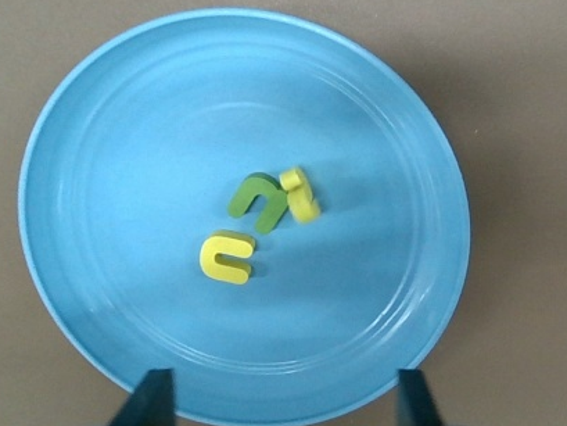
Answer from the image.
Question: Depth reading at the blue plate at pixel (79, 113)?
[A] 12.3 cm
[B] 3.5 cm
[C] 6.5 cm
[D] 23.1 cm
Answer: D

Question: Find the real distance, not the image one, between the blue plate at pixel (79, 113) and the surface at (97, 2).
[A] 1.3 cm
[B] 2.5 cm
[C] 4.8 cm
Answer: C

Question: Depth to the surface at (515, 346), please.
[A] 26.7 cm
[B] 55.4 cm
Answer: A

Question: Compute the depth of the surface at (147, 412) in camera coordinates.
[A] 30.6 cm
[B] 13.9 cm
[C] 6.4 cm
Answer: B

